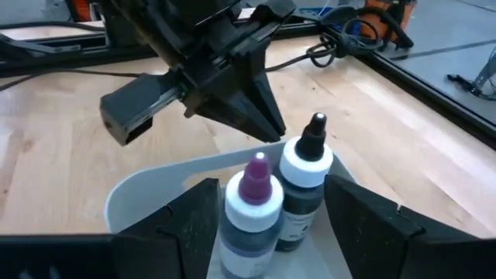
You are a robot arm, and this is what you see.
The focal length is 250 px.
**Camera frame question: should the TCP go up or down to point at the purple-capped bottle at (252,216)?**
The answer is down.

**What is the projected distance from the fingertips to the black-tipped bottle at (302,170) along the approach direction?**
Looks like 22mm.

**Give me the side offset to the purple-capped bottle at (252,216), measured from the fingertips.**
Estimate: 9mm left.

**Test item: indicate whether the black-tipped bottle at (302,170) is located left or right of the gripper.**
Confirmed: right.

